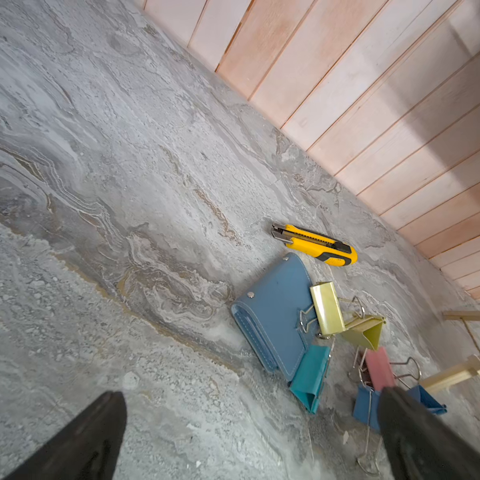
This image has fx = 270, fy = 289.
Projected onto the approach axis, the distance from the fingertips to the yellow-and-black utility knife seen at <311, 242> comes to 231 millimeters.
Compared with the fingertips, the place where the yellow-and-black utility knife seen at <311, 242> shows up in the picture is higher.
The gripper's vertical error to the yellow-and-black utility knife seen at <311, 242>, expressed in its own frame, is 57 millimeters down.
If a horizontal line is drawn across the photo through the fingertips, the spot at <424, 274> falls above it.
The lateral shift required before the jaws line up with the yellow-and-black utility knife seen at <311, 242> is 72 millimeters to the right.
